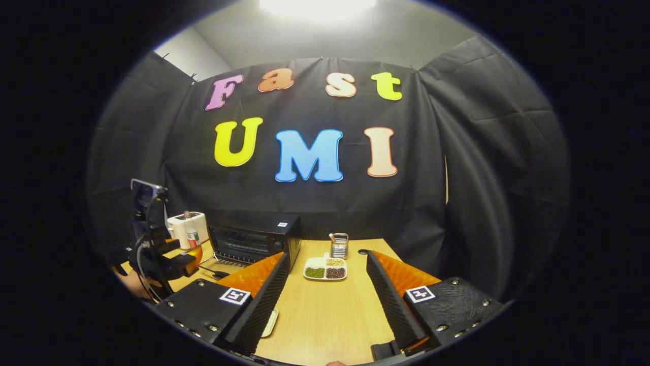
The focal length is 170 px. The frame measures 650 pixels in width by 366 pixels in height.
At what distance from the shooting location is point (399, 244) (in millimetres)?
740

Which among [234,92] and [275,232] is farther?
[234,92]

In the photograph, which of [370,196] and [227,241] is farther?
[370,196]

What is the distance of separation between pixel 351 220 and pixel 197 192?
36.35 inches

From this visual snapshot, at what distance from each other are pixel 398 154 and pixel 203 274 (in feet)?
3.35

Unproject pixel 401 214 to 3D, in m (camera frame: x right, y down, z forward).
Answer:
(0.375, 0.157, 0.739)

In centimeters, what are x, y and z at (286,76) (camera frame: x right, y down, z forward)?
(-23.1, -73.2, 72.3)

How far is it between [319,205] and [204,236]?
24.47 inches

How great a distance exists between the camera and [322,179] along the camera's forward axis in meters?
0.74

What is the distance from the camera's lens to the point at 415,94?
0.72m

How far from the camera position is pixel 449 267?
1.999 ft

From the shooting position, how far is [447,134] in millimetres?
659

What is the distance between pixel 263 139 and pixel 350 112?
0.46 meters

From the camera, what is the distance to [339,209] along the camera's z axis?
2.446 ft

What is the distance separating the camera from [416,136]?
72.7 cm

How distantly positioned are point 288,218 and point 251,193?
29.4 cm

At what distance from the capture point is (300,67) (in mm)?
719

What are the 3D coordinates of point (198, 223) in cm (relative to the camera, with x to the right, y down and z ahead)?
(-60.9, 19.7, 57.9)

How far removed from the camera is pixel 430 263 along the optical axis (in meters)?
0.72

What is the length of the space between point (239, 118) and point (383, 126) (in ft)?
2.53
